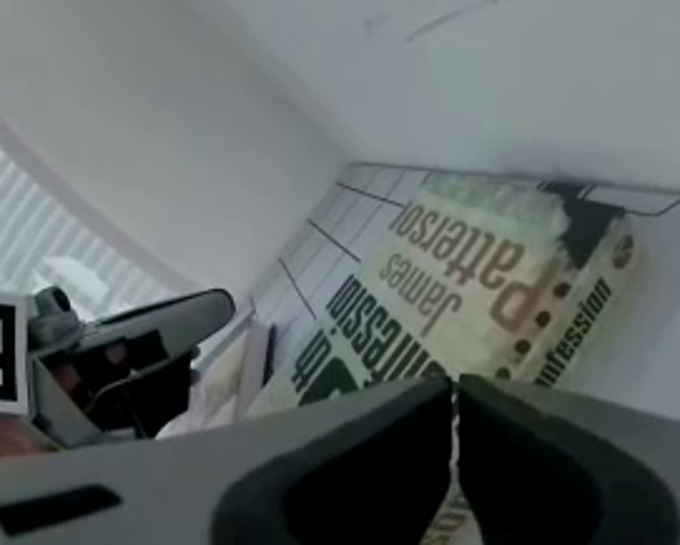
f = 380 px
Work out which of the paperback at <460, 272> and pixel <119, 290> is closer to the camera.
The paperback at <460, 272>, by the look of it.
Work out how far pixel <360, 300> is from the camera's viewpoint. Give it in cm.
Pixel <360, 300> sits about 27.1 centimetres away.
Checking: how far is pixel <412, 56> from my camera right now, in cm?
Estimated at 21.9 centimetres.
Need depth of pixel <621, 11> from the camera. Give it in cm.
9.2 centimetres, roughly.
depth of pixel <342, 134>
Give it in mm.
Depth: 472 millimetres.
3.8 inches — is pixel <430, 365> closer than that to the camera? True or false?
False
